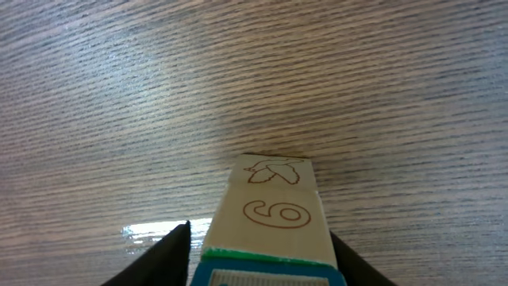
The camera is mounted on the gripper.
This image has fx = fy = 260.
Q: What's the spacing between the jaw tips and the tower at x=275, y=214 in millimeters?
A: 22 millimeters
